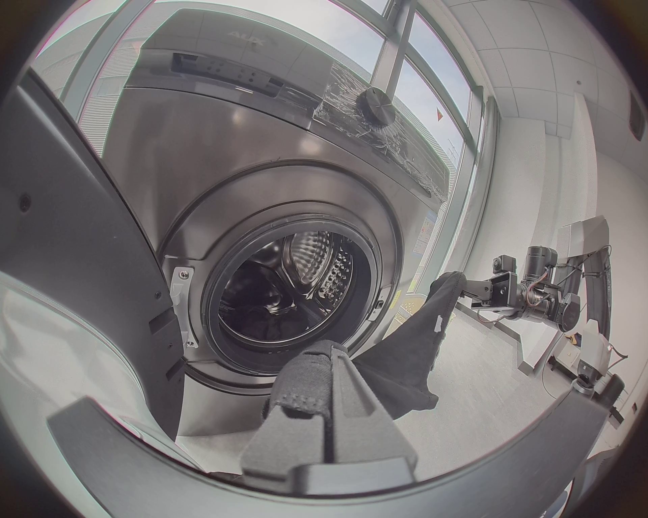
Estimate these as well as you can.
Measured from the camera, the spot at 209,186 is 15.1 cm away.
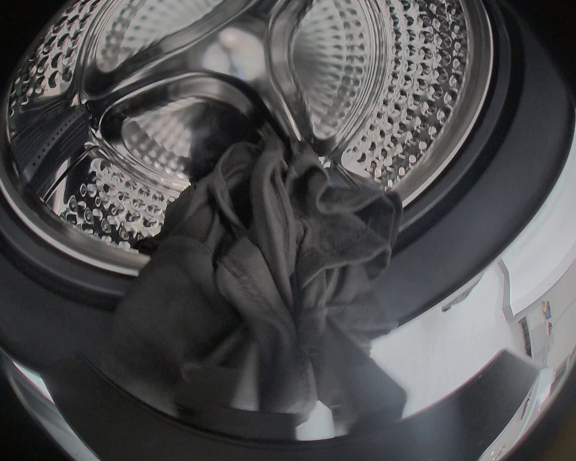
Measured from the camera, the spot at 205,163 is 24.8 cm away.
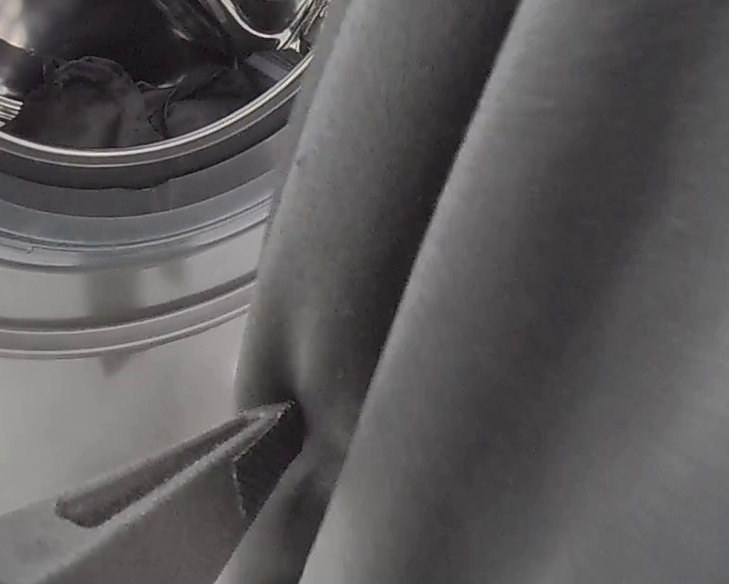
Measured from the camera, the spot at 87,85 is 36.2 cm away.
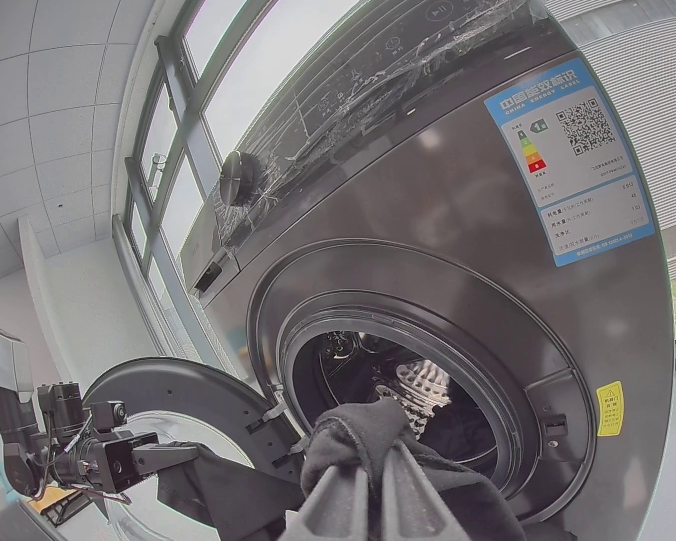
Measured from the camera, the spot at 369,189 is 18.8 cm away.
